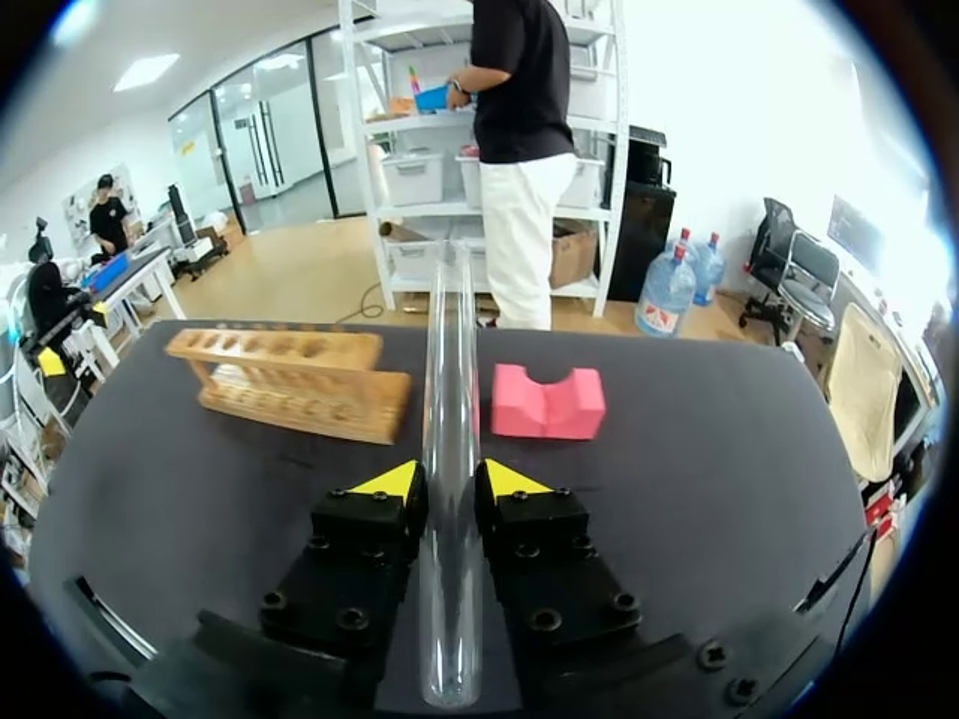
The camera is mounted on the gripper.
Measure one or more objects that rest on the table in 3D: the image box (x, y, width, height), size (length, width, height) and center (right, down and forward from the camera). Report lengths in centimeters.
- pink foam block: [493, 365, 112, 75], [8.2, 3.9, 4.0], [5.3, 3.8, 24.1] cm

